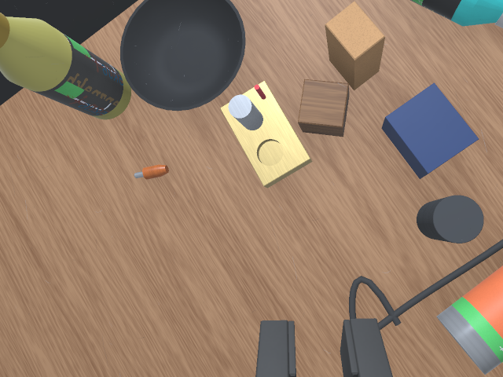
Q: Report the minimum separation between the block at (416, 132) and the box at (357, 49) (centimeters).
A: 4.4
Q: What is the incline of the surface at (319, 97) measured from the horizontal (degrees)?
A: 0
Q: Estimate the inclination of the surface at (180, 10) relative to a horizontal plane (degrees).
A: 41
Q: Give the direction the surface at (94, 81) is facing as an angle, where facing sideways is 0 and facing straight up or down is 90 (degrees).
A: 0
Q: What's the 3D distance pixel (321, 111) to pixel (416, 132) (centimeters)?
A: 7.9
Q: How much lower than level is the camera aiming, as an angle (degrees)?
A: 75
